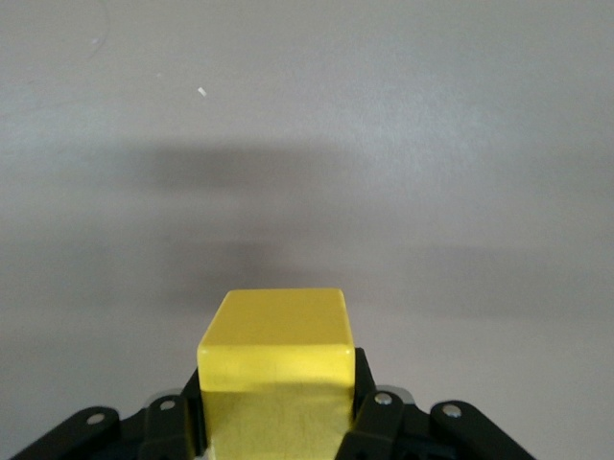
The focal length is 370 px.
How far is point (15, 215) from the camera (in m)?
0.27
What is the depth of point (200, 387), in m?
0.12
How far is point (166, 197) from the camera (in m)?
0.27
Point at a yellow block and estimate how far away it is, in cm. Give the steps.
Location: (275, 349)
Endpoints: (199, 374), (354, 374)
Span in pixels = 354 - 199 = 155 px
Real span ≈ 5.0 cm
Distance = focal length * real span / span in pixels = 370 * 5.0 / 155 = 11.9 cm
